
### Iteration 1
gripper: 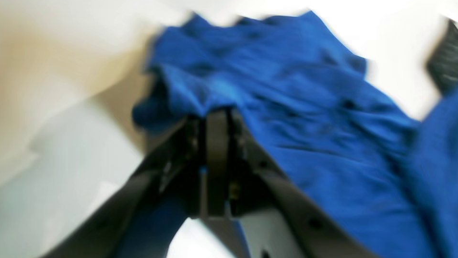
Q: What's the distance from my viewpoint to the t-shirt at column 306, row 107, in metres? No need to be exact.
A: 0.29 meters
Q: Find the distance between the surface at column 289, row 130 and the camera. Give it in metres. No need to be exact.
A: 0.28 meters
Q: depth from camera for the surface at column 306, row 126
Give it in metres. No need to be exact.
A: 0.29 meters

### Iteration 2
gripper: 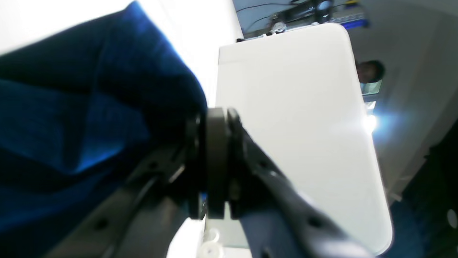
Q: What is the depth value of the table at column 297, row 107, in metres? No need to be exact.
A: 0.81 meters
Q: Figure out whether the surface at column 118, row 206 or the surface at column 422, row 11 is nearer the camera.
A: The surface at column 118, row 206
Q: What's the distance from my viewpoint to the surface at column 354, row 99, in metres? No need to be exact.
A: 0.78 meters
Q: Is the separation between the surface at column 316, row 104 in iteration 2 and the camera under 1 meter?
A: Yep
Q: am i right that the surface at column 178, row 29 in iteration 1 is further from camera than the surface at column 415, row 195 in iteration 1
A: Nope

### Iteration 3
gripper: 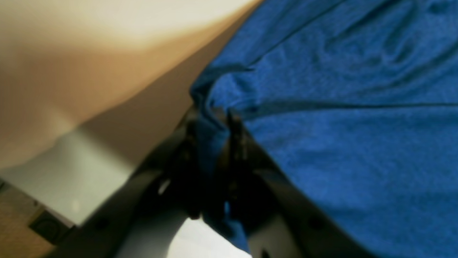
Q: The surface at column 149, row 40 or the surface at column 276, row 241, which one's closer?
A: The surface at column 276, row 241
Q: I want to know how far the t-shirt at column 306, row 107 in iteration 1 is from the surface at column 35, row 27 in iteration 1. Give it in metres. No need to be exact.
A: 0.26 meters
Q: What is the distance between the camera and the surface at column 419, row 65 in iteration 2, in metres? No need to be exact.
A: 2.93 meters

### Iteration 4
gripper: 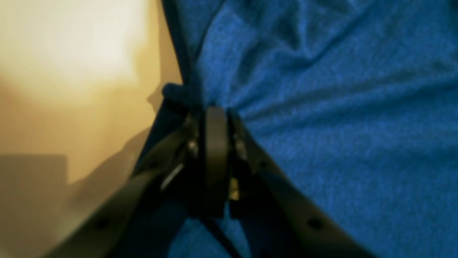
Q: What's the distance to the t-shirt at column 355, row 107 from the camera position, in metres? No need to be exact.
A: 0.15 meters
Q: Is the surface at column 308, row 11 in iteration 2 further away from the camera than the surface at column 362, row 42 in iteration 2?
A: Nope
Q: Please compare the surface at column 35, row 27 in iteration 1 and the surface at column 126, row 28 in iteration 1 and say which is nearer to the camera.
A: The surface at column 35, row 27 in iteration 1
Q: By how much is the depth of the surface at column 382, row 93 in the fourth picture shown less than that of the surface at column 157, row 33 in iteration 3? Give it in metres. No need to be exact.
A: 0.03 meters
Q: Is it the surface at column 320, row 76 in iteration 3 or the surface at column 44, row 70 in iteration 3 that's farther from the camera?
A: The surface at column 320, row 76 in iteration 3
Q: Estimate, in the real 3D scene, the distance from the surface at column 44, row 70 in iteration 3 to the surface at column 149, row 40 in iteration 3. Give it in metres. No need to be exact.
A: 0.07 meters
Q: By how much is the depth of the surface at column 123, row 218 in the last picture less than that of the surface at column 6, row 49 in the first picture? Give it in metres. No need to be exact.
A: 0.12 meters
